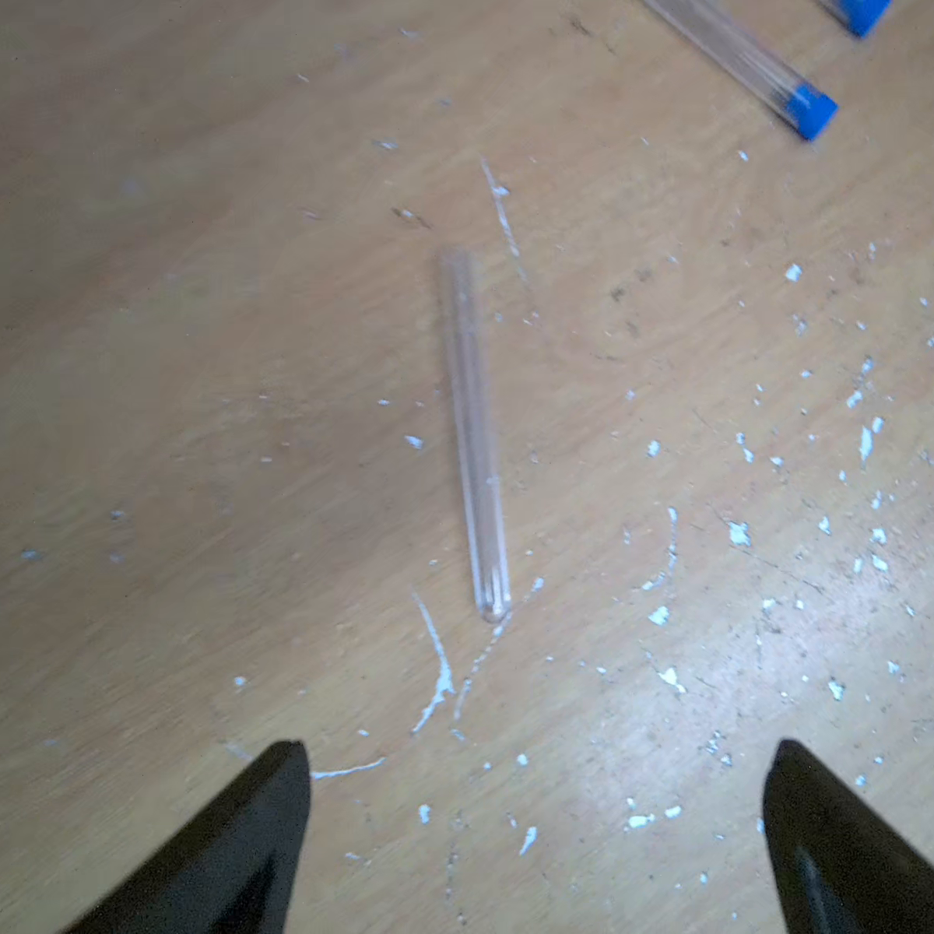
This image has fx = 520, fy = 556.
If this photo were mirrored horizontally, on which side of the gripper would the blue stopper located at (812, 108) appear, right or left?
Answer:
left
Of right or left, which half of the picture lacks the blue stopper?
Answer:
left
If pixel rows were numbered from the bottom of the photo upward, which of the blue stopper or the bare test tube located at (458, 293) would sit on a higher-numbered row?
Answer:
the blue stopper
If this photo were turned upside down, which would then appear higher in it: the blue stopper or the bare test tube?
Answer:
the bare test tube
